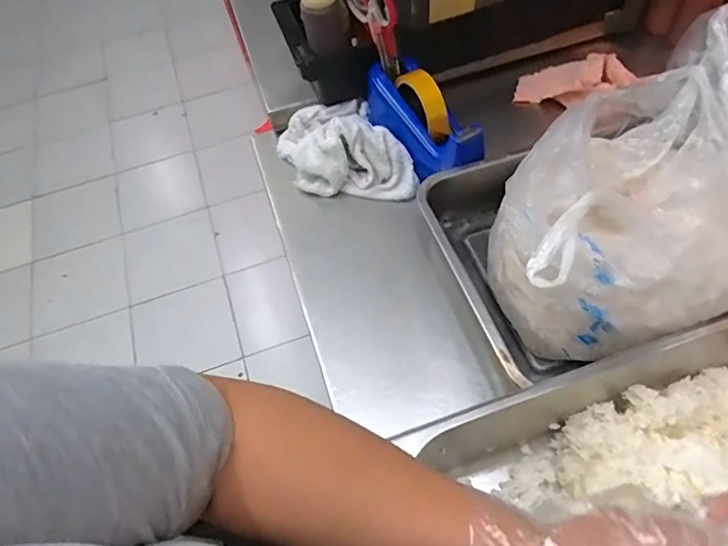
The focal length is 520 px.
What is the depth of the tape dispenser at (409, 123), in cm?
67.3
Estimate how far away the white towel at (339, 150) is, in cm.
70.9
